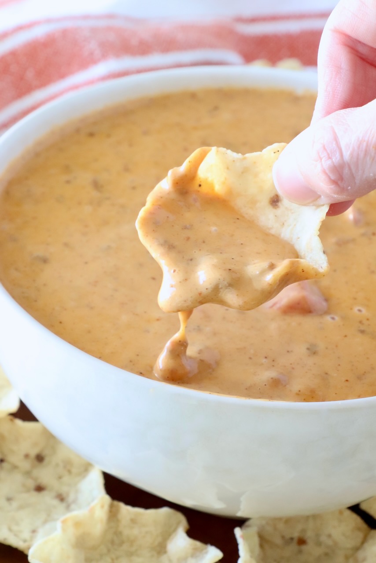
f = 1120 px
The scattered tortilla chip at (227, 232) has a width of 5.0 cm.
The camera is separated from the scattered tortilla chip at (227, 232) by 30.6 cm.
